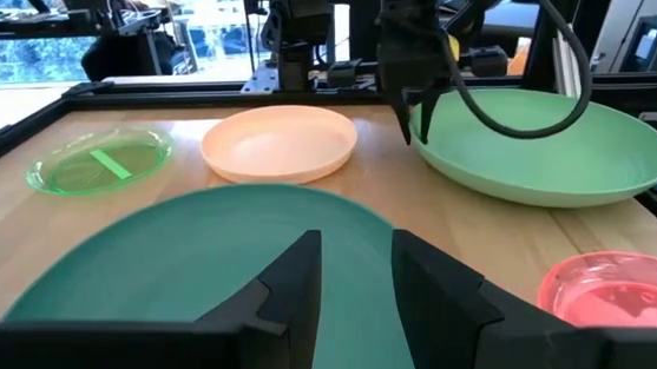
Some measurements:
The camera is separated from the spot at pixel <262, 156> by 0.441 metres.
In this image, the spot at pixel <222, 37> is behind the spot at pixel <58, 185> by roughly 2.180 metres.
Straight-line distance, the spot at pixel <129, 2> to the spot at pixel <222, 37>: 0.773 metres.
